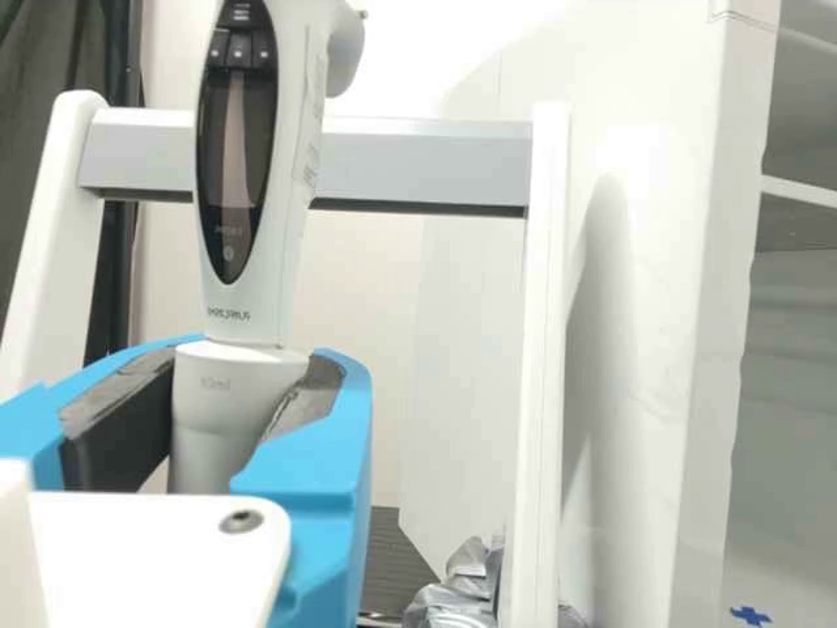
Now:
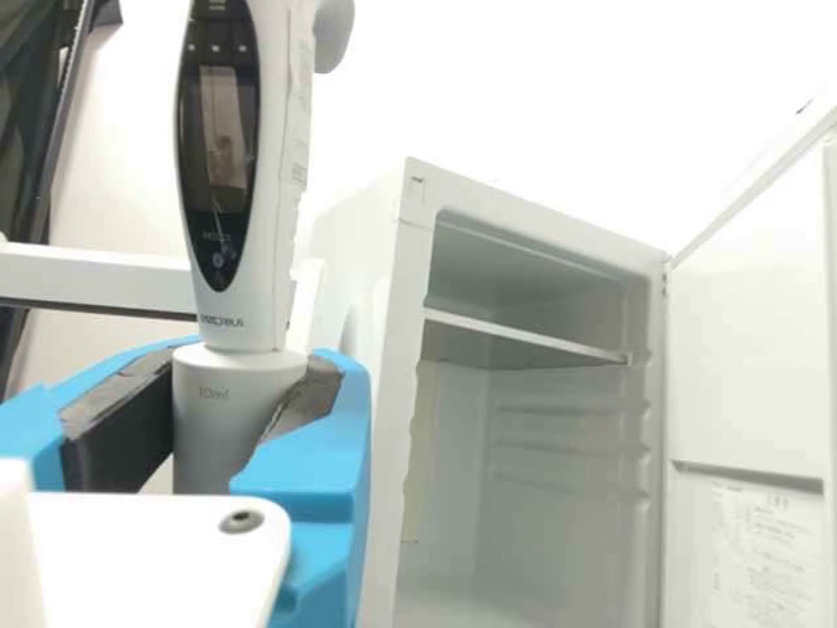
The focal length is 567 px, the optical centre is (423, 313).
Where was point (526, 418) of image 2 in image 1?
[778, 317]
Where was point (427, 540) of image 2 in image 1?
hidden
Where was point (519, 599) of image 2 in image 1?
[774, 544]
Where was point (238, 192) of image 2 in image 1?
moved
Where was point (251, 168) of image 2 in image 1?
moved
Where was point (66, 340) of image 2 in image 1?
[181, 233]
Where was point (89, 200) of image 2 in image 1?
[181, 71]
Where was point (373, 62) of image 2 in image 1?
out of view
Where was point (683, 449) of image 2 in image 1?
out of view
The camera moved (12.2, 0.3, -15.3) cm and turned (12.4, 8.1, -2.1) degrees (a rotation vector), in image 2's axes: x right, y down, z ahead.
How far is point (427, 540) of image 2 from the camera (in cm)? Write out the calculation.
Same point in image 1: hidden, so can't triangulate
Depth by eye: about 72.8 cm
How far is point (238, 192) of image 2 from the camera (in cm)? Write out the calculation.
Same point in image 1: it moved, so can't triangulate
Depth by eye: about 10.7 cm
